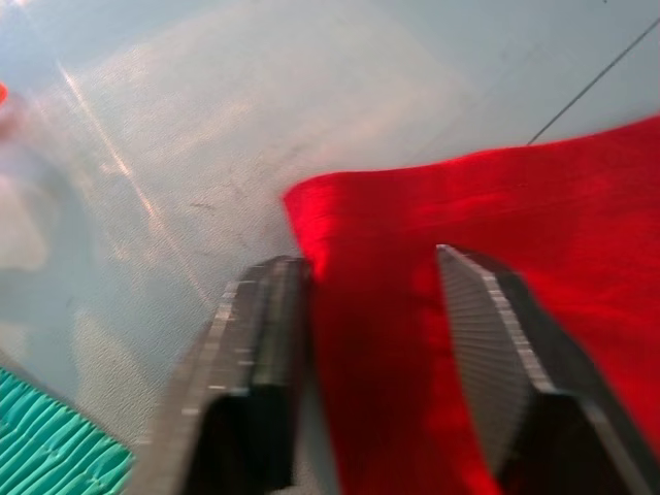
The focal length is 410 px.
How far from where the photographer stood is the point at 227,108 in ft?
0.41

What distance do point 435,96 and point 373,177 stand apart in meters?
0.04

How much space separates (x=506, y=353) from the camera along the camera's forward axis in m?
0.06

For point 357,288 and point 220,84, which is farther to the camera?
point 220,84

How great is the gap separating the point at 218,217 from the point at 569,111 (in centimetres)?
11.3

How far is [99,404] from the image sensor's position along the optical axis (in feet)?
0.29

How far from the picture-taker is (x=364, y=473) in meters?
0.08

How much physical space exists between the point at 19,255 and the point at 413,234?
4.08 inches

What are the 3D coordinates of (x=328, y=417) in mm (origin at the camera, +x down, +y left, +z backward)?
(35, 1, -83)

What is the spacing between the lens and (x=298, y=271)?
8.6 centimetres

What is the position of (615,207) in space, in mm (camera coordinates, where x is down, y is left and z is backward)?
(-10, -74, -104)

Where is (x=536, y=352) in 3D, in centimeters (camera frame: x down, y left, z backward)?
(1.6, -3.1, -6.0)

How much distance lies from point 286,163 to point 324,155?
0.45 inches

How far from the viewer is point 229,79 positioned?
0.424 feet

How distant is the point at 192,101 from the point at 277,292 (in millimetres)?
81

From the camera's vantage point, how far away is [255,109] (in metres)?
0.12

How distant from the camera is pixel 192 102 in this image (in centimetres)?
12.6

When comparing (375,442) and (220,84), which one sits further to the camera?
(220,84)

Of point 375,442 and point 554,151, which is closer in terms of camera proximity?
point 375,442

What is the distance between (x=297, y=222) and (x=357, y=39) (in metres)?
0.07

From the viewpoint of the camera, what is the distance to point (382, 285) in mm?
94
